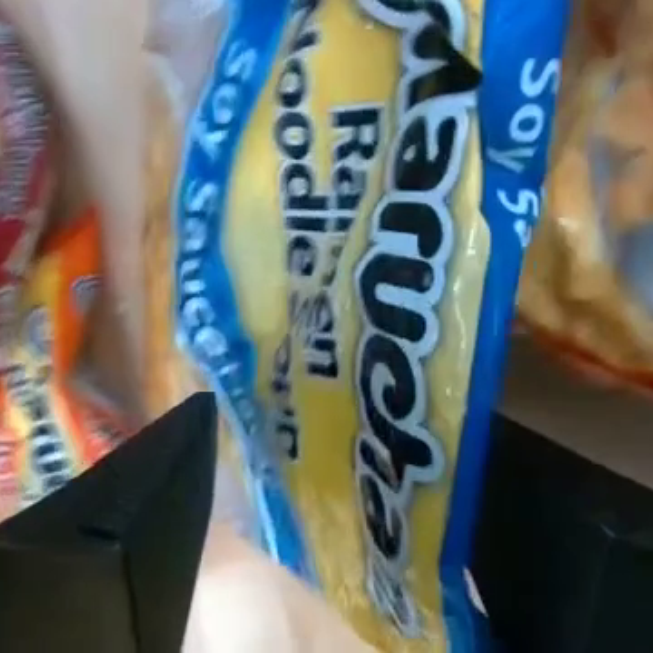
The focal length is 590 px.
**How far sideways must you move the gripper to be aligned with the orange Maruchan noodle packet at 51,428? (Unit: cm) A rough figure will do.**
8 centimeters left.

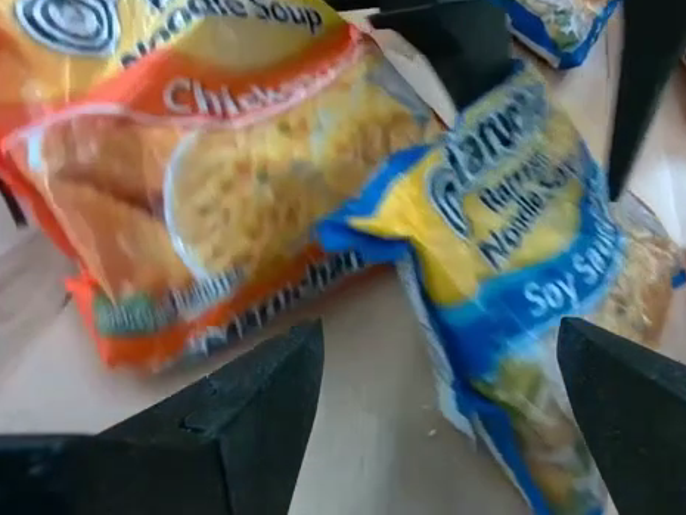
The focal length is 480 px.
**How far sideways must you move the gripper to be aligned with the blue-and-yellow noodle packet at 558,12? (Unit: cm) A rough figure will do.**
8 centimeters right.

